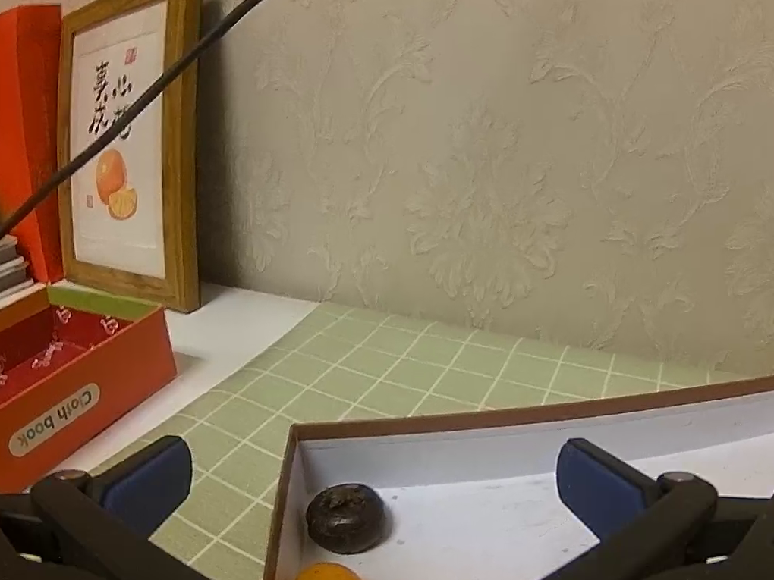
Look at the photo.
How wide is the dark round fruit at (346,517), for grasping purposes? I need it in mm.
Roughly 39mm.
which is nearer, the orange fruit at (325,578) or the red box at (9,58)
The orange fruit.
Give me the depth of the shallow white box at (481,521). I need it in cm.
Roughly 27.0cm.
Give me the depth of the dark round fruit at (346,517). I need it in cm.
Roughly 25.6cm.
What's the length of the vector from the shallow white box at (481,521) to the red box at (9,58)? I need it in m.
Roughly 0.729m.
